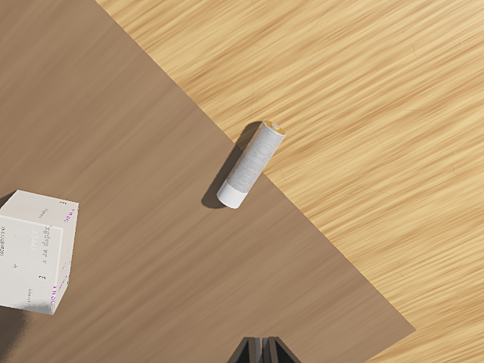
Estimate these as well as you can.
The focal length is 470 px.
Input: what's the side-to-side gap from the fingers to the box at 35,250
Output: 11.3cm left.
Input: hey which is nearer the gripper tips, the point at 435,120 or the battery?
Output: The battery.
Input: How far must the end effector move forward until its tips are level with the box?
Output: 10.2cm.
